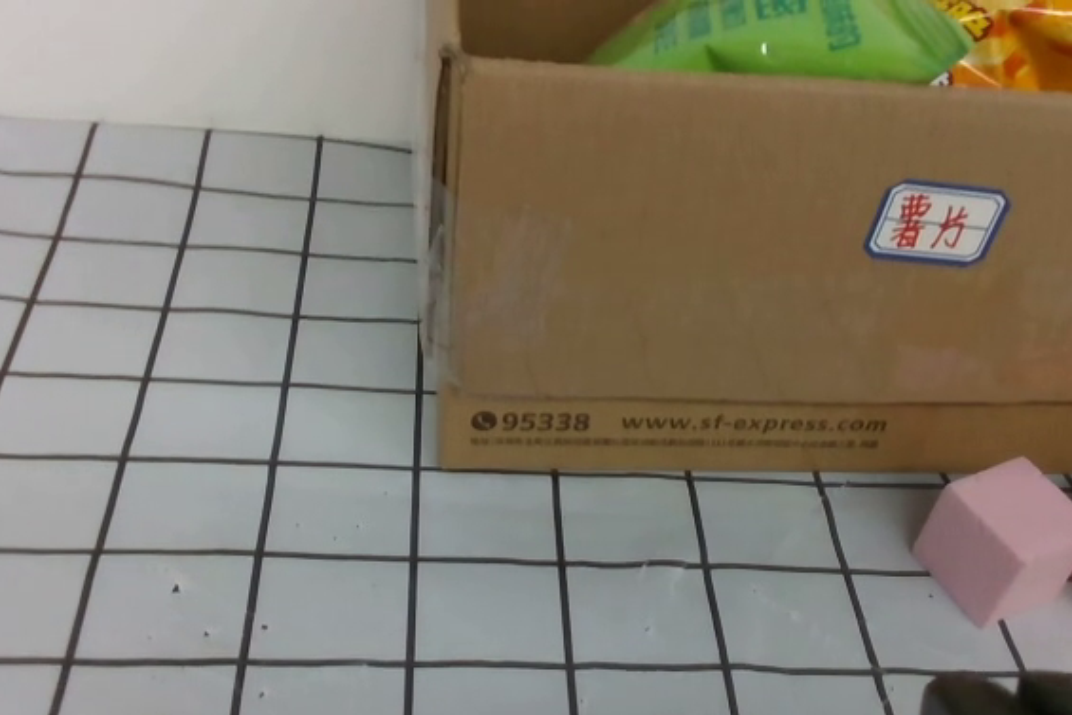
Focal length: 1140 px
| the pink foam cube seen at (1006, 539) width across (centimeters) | 5.2 |
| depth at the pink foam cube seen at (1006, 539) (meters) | 0.362 |
